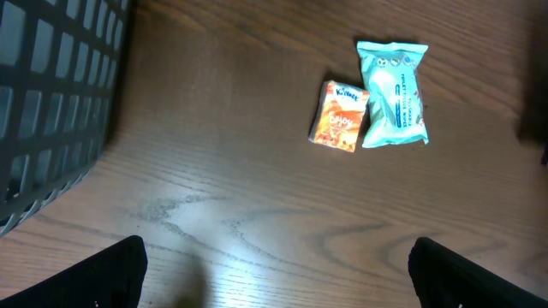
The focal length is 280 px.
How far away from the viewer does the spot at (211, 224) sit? Approximately 0.336 m.
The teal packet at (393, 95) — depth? Approximately 0.311 m.
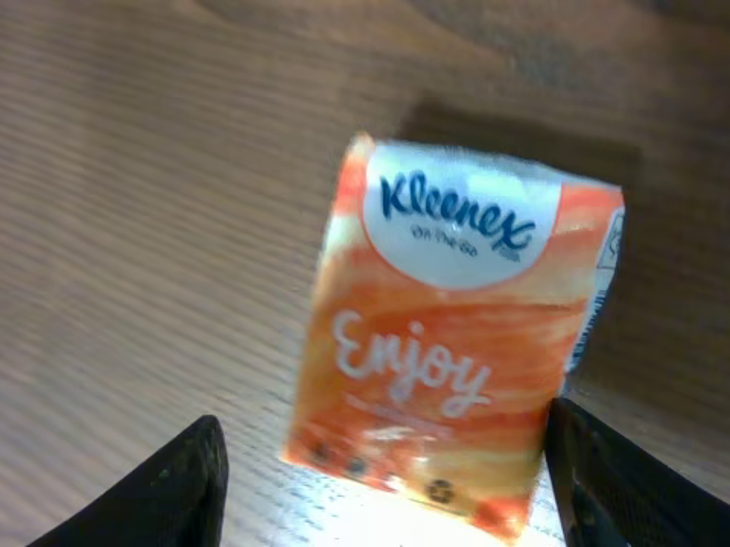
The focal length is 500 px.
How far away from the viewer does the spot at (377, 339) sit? Approximately 0.092 m.
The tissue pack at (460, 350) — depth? Approximately 0.089 m.
